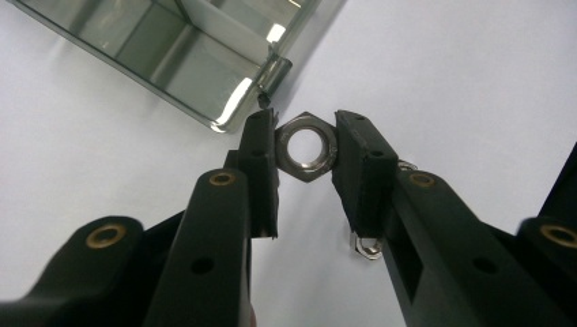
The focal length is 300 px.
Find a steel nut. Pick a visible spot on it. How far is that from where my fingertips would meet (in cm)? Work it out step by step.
Where the fingertips would meet: pixel (301, 150), depth: about 10.8 cm
Steel nut: pixel (306, 172), depth: about 9.9 cm
Ahead = object depth - fingertip depth = 9.9 - 10.8 = -0.9 cm
Right of the fingertips: about 0.1 cm
Down from the fingertips: about 0.8 cm
Straight-line distance = sqrt(ahead^2 + right^2 + down^2) = sqrt((-0.9)^2 + 0.1^2 + 0.8^2) = 1.2 cm
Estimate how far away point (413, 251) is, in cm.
8.1
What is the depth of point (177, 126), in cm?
18.5
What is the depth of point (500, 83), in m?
0.195
